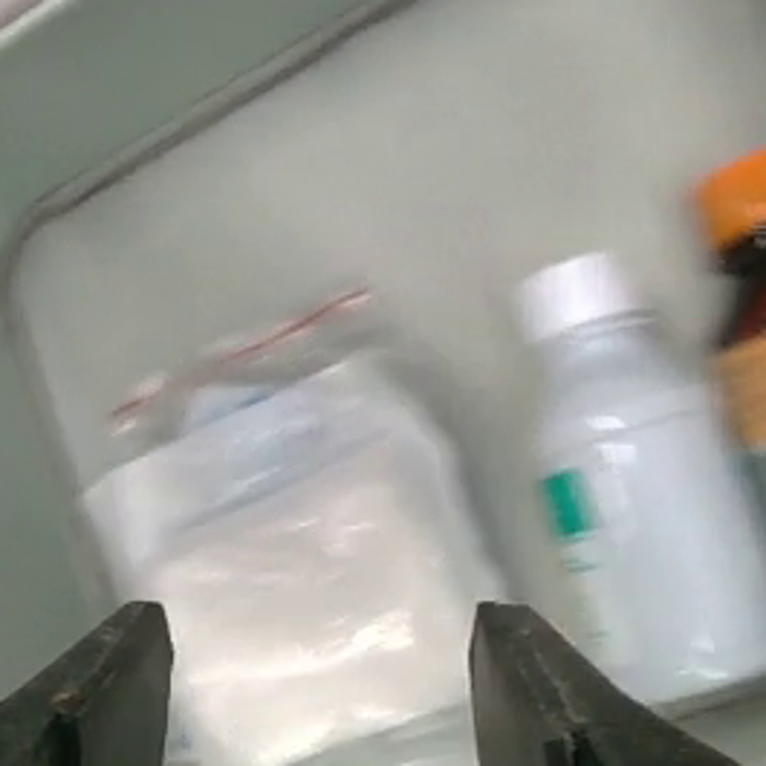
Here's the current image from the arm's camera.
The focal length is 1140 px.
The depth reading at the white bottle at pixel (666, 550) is 9.5 inches.
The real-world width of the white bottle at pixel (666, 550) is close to 1.7 inches.
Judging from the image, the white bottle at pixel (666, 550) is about 3.9 inches long.
